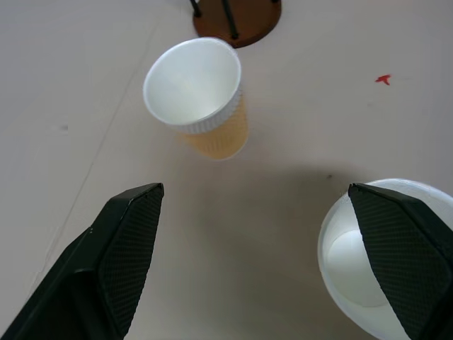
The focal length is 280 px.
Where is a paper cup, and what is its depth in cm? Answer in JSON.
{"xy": [192, 93], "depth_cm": 24.0}
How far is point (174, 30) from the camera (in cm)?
34.7
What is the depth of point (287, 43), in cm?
29.6
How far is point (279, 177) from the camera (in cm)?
24.6
